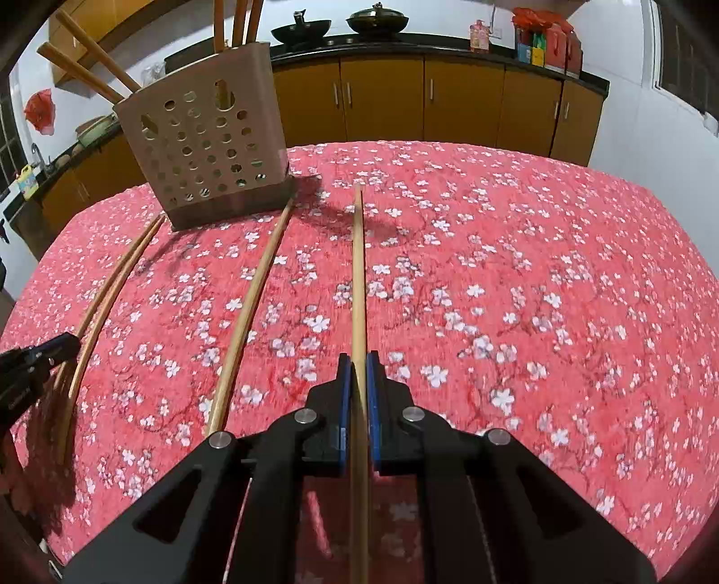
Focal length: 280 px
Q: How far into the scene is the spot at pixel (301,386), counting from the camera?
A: approximately 12.6 centimetres
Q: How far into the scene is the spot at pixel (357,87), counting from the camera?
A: approximately 100.4 centimetres
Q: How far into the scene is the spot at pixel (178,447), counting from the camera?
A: approximately 10.3 centimetres
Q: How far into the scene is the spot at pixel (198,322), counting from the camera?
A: approximately 15.3 centimetres
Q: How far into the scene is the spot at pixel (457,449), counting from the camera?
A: approximately 6.3 centimetres
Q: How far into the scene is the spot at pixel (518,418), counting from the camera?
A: approximately 10.5 centimetres
